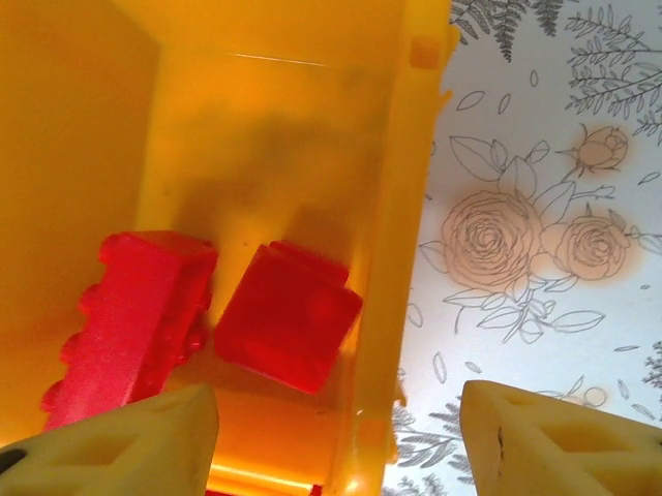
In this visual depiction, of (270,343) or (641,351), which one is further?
(641,351)

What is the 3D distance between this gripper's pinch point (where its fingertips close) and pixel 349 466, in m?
0.02

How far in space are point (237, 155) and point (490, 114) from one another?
106 millimetres

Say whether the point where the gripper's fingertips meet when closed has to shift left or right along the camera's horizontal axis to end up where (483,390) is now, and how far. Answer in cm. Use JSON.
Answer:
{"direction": "right", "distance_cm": 3.0}

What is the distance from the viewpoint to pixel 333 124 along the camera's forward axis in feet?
0.54

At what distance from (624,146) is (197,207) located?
0.18 m

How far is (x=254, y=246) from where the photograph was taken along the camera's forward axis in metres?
0.17

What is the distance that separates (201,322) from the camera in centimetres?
16.5

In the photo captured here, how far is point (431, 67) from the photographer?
0.09 m

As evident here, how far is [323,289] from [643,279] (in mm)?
132

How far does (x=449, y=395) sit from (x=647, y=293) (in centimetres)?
9.0

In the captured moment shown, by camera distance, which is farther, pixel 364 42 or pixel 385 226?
pixel 364 42

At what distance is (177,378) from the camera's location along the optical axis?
0.17 m

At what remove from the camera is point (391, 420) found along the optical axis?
93 mm

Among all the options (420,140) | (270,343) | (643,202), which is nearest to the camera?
(420,140)

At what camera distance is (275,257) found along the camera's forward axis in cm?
13.2

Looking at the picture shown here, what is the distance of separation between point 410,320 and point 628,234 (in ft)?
0.31

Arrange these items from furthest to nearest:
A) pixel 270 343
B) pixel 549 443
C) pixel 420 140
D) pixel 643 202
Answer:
pixel 643 202, pixel 270 343, pixel 420 140, pixel 549 443

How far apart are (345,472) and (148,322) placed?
0.07 m

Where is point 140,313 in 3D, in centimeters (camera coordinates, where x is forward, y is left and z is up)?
(11.0, 5.3, -1.8)

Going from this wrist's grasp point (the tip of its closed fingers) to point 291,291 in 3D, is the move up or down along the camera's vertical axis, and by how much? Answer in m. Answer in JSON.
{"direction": "up", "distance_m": 0.021}

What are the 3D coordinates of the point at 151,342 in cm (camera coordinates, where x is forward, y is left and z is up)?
(11.1, 5.1, -2.6)

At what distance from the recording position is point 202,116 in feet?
0.55

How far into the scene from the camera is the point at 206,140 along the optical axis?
169mm

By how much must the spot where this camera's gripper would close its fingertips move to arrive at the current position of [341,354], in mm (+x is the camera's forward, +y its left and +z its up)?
(74, -2, -9)

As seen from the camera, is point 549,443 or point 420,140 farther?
point 420,140

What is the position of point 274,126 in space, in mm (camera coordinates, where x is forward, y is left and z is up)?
(167, 25, 50)
